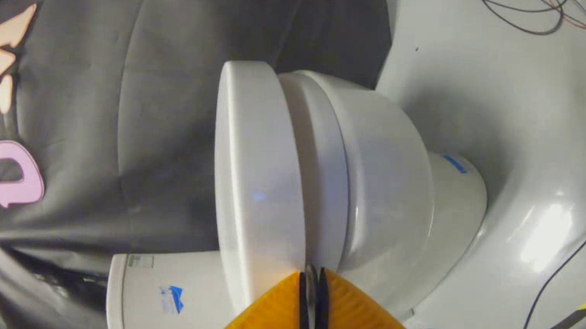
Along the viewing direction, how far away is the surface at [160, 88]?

~0.544 m.

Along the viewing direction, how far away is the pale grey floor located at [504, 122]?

~0.349 m.

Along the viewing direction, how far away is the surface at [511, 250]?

~0.294 m.

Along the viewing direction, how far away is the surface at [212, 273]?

~0.476 m.

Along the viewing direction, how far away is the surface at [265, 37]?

~0.549 m.

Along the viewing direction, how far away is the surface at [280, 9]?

~0.513 m.

